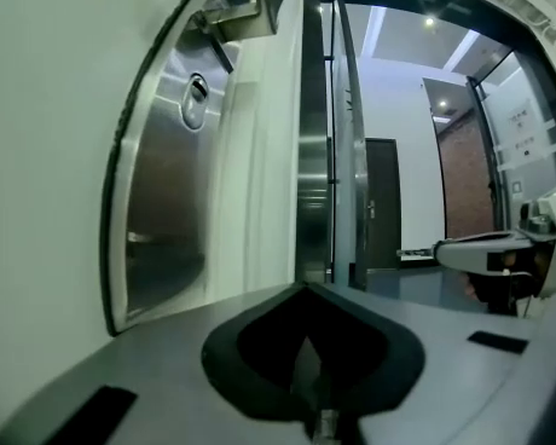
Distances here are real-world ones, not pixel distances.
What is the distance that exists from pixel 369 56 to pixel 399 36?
2.764ft

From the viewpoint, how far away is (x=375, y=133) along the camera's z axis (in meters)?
2.92

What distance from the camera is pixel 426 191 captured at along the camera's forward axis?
2.74 meters

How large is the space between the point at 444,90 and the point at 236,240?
5.58 metres

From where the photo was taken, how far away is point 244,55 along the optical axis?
0.14 m

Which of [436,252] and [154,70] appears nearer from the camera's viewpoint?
[154,70]

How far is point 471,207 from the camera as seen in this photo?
2.58 meters

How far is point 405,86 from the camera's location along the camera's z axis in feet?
8.90

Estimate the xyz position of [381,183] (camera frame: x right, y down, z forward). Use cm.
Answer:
(188.3, -67.7, 294.2)

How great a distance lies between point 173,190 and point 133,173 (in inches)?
1.06

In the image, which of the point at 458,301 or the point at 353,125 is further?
the point at 458,301

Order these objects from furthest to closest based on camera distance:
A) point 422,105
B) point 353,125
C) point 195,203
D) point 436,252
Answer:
point 422,105
point 353,125
point 436,252
point 195,203

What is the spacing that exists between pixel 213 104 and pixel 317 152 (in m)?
0.35

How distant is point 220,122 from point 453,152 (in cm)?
475.7

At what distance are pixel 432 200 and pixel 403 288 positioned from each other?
76.02 inches

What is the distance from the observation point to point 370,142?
9.715 feet

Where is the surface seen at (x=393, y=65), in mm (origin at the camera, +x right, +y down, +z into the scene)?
(2625, -3577, 2731)

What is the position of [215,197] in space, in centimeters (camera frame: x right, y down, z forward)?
(-4.8, -1.8, 13.8)

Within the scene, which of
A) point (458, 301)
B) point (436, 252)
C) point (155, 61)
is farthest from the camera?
point (458, 301)

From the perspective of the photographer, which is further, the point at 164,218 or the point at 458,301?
the point at 458,301

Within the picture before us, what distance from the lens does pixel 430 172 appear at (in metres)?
2.70

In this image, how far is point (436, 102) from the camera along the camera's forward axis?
2.65 meters

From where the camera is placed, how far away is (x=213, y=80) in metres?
0.11
